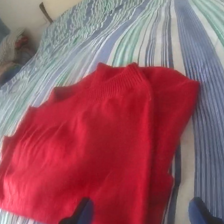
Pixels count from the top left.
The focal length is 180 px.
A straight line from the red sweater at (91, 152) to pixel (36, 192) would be 90 mm long.
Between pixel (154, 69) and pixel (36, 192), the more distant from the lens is pixel (154, 69).
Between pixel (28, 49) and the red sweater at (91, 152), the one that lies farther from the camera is pixel (28, 49).
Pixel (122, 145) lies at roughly 185 mm from the camera.
